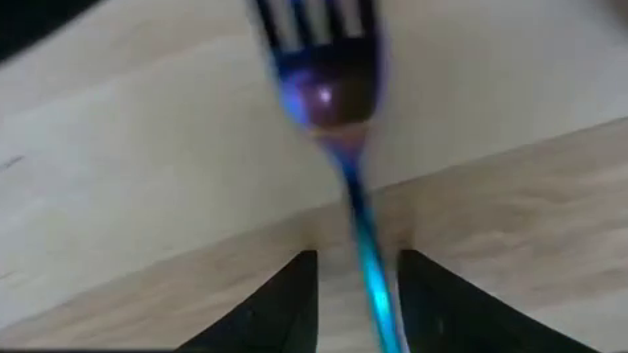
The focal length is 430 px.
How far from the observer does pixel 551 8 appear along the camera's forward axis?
86mm

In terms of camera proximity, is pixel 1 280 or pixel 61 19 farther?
pixel 1 280

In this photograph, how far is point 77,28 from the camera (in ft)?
0.313

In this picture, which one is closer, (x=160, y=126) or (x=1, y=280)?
(x=160, y=126)

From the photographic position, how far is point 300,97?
0.092m

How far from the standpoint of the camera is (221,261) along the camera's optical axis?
11.5cm

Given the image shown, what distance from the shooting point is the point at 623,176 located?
3.86 inches

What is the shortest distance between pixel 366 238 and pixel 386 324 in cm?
2.7

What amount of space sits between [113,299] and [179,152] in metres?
0.052

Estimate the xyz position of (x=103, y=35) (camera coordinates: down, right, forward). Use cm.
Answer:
(-3.1, -4.6, 9.6)

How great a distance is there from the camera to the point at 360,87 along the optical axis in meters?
0.092

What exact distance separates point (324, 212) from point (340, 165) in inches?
0.55

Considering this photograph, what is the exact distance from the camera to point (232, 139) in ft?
0.336

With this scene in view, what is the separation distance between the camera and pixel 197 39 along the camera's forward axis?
0.310 ft

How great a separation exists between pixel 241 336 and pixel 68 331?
0.095m

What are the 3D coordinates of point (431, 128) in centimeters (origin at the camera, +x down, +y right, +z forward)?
(-1.1, 2.7, 9.8)

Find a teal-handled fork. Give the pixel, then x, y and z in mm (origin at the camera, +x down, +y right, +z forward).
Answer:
(324,86), at (-19, 2, 91)
